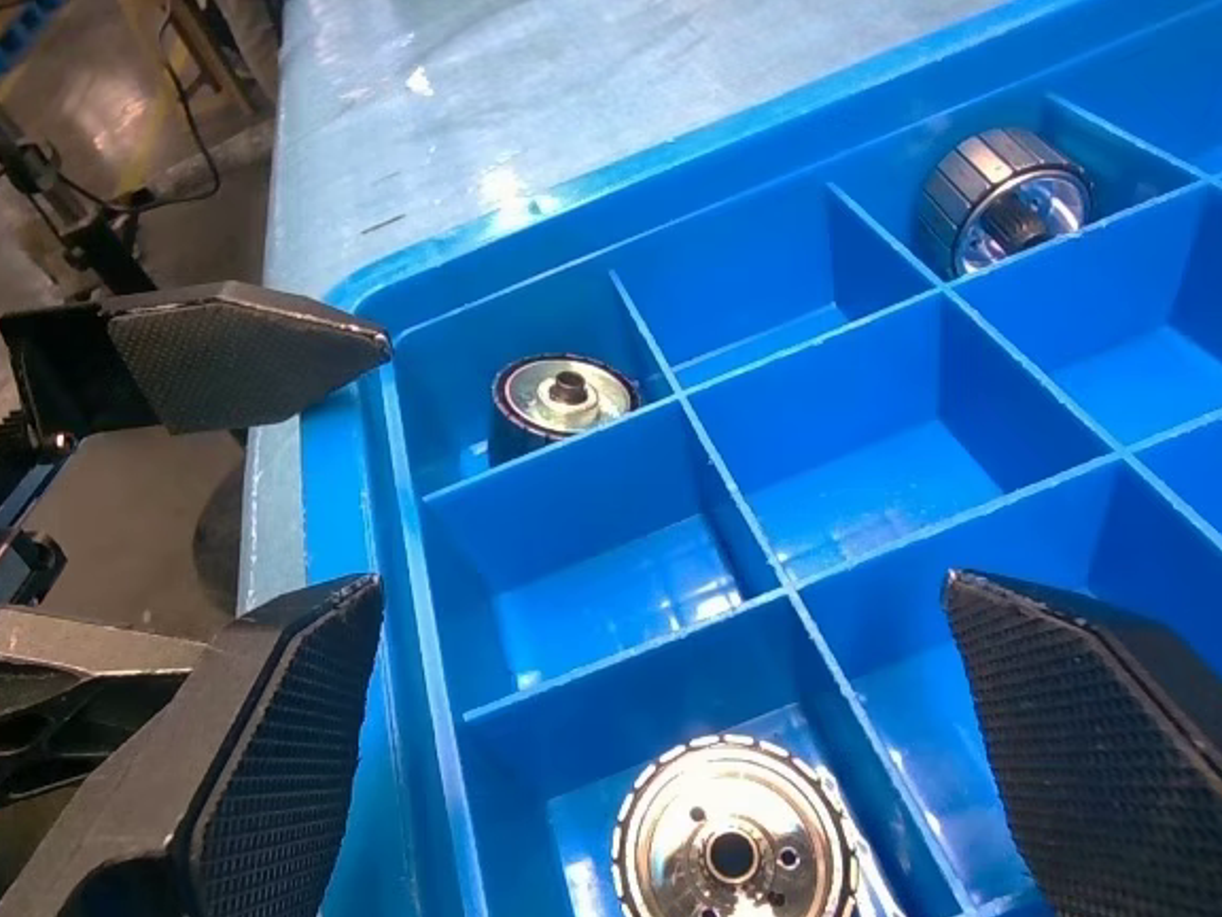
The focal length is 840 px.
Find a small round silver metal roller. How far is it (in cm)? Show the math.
Location: (737, 875)
Opposite edges: (624, 910), (845, 816)
Size in the image = √((845 − 624)² + (910 − 816)²) = 240 px
Real size ≈ 3.7 cm
Depth = focal length × real size ÷ size in the image = 840 × 3.7 ÷ 240 = 12.9 cm
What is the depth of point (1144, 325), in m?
0.18
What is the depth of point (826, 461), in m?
0.19
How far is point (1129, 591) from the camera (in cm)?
13.9
